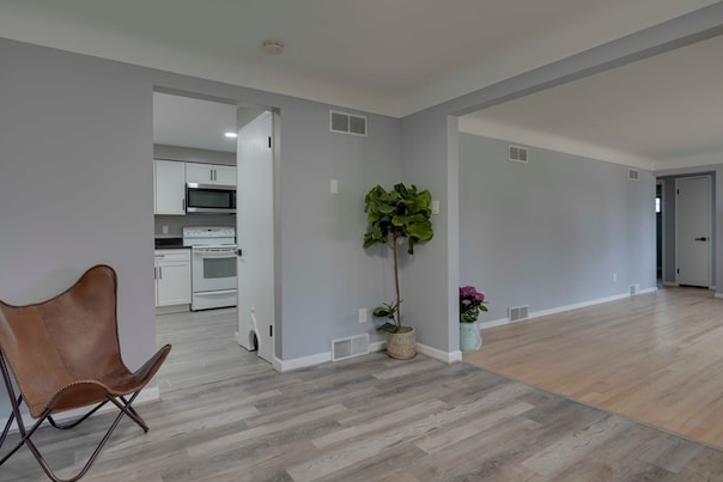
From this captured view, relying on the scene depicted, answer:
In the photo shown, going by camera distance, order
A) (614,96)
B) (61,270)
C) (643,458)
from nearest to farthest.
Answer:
(643,458), (61,270), (614,96)

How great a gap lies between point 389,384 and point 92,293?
6.94 ft

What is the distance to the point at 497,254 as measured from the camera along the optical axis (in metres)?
4.68

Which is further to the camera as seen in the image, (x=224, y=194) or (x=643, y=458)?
(x=224, y=194)

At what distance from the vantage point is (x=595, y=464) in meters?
1.97

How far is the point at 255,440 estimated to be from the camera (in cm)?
220

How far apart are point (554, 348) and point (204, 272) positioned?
4654 mm

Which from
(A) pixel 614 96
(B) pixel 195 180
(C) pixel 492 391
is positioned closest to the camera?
(C) pixel 492 391

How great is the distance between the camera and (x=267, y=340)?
3496 mm

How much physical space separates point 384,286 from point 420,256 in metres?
0.47

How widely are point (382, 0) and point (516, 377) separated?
2872mm

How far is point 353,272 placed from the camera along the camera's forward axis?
11.9ft

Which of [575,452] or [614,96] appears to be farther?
[614,96]

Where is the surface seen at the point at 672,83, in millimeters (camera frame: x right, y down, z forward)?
(2760, -1405, 3420)

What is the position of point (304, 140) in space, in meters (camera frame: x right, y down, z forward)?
(-0.49, -0.87, 3.32)

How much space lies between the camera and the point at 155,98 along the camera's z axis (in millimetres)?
3618

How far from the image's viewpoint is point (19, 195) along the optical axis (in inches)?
90.6

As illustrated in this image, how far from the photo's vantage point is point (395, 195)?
136 inches

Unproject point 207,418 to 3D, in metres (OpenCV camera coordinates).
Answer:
(-0.98, 1.12, 2.47)

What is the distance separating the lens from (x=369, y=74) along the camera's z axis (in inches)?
126

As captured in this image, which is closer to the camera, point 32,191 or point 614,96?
point 32,191

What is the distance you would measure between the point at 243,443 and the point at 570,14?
3.16m

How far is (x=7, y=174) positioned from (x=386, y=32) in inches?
96.8
